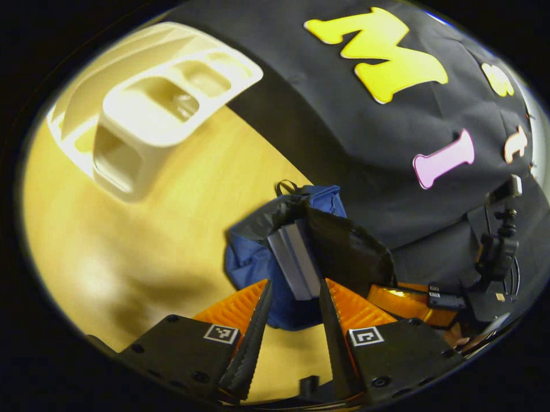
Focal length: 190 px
Query: Compute the depth of the spot at 360,117 in camera coordinates.
Result: 40.0 cm.
Query: Quick one: depth of the spot at 195,292?
Result: 21.7 cm.
Query: What is the depth value of the spot at 401,157?
Result: 46.7 cm.
Query: I'd like the distance from the camera to the spot at 171,289.
Result: 19.2 cm.
Query: Estimate, in the real 3D scene, the distance from the spot at 329,139 to the spot at 393,118.
Result: 21.3 cm.
Query: From this vantage point, how far off is the spot at 207,316?
Result: 8.3 cm.
Query: depth of the spot at 329,139
Result: 47.3 cm.
